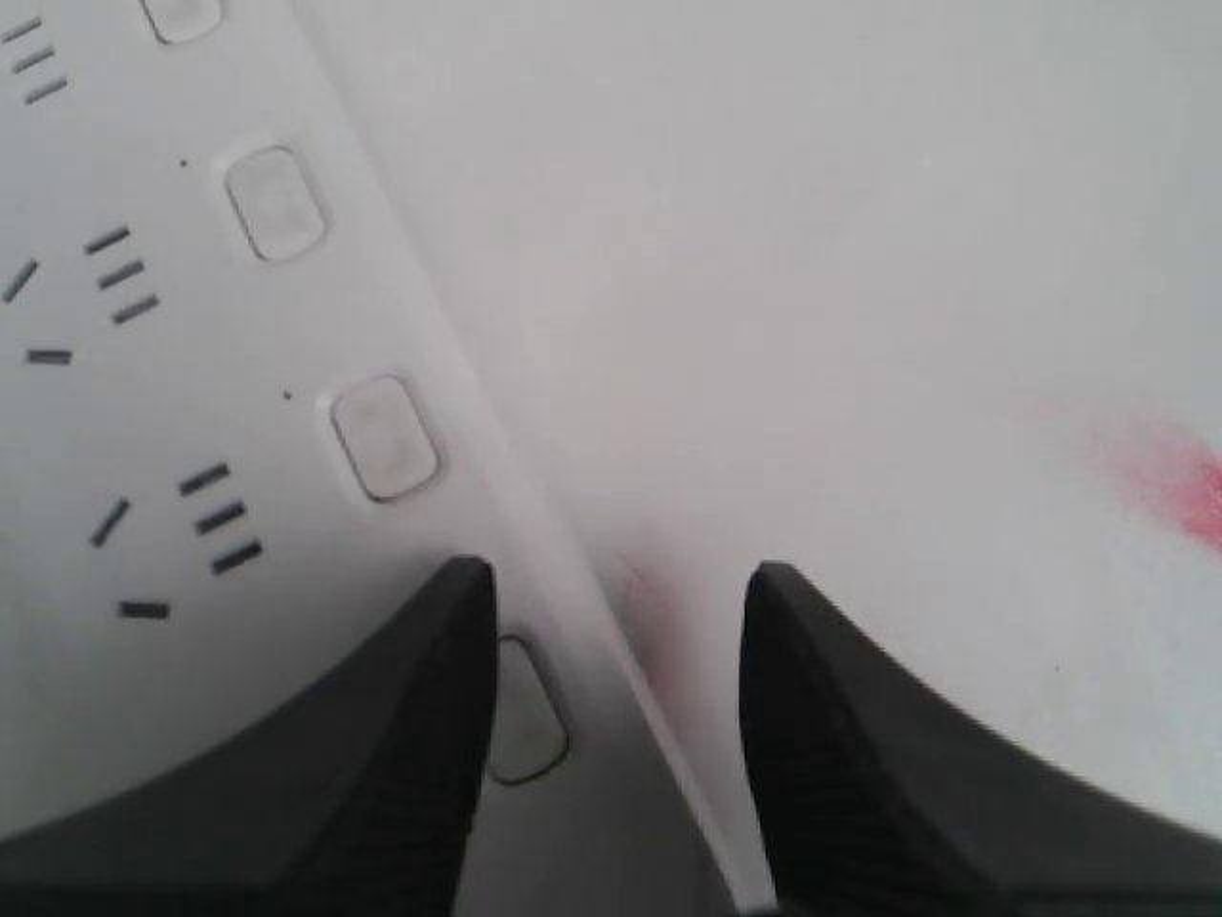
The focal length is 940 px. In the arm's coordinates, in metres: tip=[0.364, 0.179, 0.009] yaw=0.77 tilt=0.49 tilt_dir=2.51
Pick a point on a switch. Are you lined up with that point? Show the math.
Switch: pixel (527, 709)
Spot straight below the gripper: (624, 674)
Error right in the picture ≈ -0.012 m
Error up in the picture ≈ -0.004 m
Picture right, in the arm's axes = (cos(yaw), sin(yaw)) = (cos(0.77), sin(0.77)) = (0.718, 0.696)
Picture up, in the arm's axes = (-sin(yaw), cos(yaw)) = (-0.696, 0.718)
Move = error right · picture right + error up · picture up = -0.012 · (0.718, 0.696) + (-0.004) · (-0.696, 0.718) = (-0.006, -0.011) m
Goal = tip + move = (0.364, 0.179) + (-0.006, -0.011) = (0.358, 0.168) m
Distance to move = √((-0.006)² + (-0.011)²) = 0.013 m
Lined up (within 0.02 m)? 0.013 < 0.02, so yes
